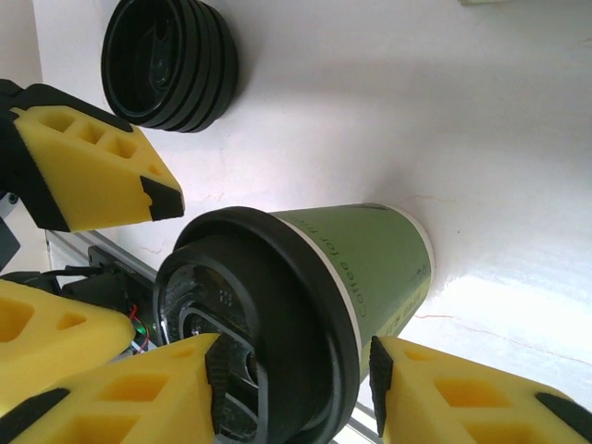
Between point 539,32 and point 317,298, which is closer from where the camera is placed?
point 317,298

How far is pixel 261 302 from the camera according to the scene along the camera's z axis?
0.098m

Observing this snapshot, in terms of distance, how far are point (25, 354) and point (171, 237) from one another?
0.923ft

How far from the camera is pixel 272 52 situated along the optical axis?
0.234 m

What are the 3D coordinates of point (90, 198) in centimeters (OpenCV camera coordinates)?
(-8.3, -1.0, 14.7)

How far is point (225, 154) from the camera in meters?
0.284

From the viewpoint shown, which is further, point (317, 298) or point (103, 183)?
point (103, 183)

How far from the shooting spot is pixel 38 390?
9.3cm

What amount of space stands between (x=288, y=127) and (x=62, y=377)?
184mm

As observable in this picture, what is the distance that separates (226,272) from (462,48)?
0.146m

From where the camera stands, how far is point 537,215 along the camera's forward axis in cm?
15.6

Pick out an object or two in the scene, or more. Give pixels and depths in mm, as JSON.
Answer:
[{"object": "coffee", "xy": [314, 278], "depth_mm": 103}]

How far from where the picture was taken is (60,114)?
13.5 centimetres

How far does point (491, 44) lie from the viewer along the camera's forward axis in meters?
0.155

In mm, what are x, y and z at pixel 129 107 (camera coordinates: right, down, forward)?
(-114, -79, 250)

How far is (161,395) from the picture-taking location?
63 millimetres

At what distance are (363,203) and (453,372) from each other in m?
0.144

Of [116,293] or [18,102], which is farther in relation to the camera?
[116,293]
